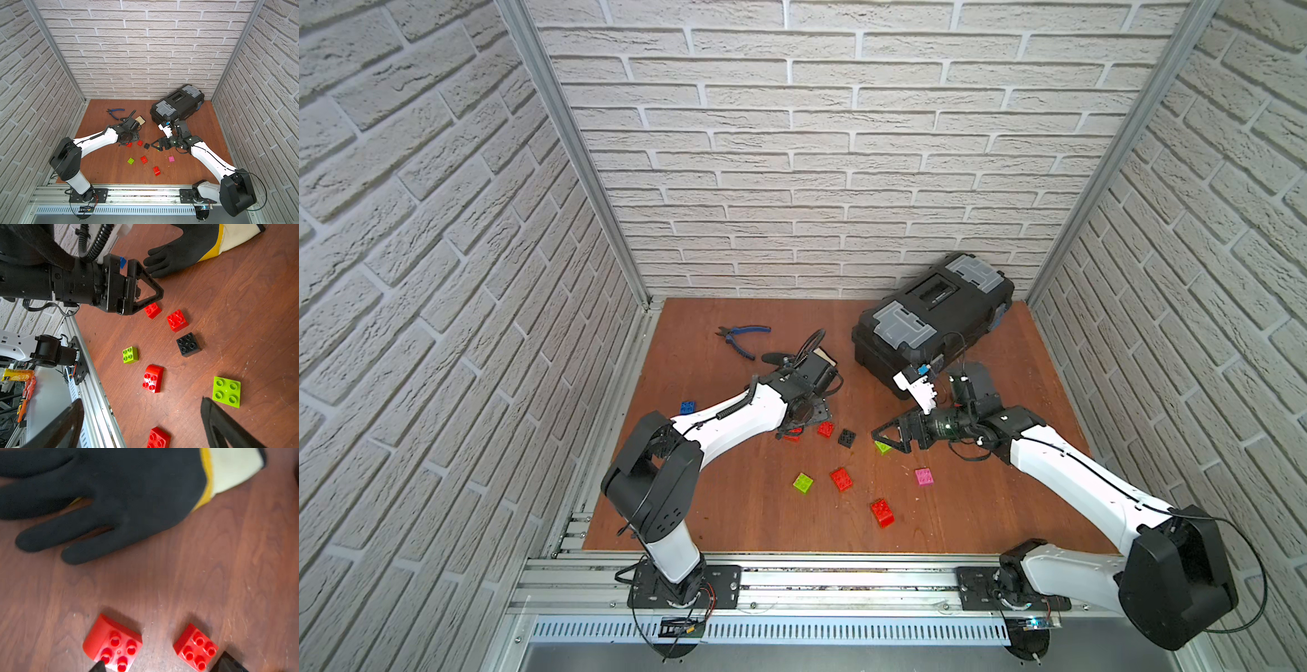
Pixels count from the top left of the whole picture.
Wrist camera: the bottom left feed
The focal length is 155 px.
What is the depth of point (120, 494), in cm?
13.5
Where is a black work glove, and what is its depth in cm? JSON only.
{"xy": [126, 490], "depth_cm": 13.9}
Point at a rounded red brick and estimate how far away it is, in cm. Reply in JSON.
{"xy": [114, 645], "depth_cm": 13.3}
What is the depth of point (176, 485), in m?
0.14
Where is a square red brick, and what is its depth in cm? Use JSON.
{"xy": [196, 650], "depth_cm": 15.4}
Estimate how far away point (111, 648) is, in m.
0.14
